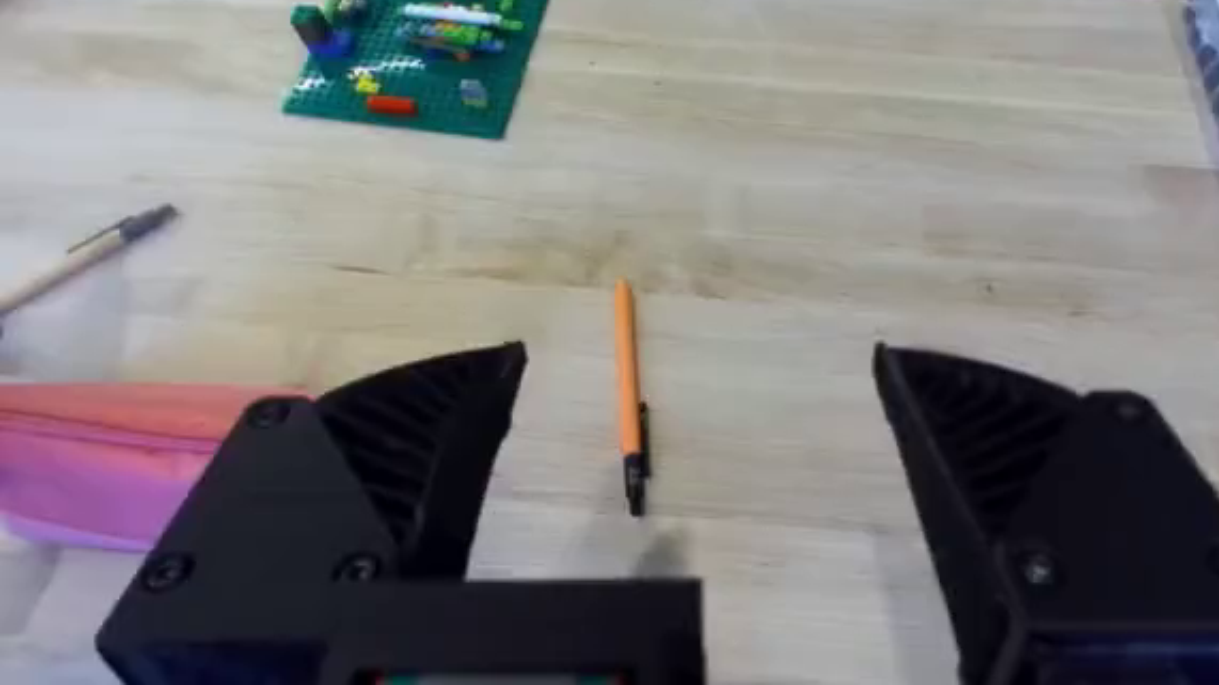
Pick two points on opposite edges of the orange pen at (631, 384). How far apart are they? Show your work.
Real size ≈ 14.3 cm
Opposite edges: (627, 282), (637, 514)
Apparent size = sqrt((637 - 627)^2 + (514 - 282)^2) = 232 px
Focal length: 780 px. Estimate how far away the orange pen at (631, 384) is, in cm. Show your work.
Depth = focal length * real size / apparent size = 780 * 14.3 / 232 = 48.1 cm
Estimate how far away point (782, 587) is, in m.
0.411
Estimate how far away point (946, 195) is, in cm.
53.6
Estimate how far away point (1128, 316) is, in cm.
49.4
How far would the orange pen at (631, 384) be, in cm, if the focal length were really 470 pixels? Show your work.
Depth = focal length * real size / apparent size = 470 * 14.3 / 232 = 29.0 cm
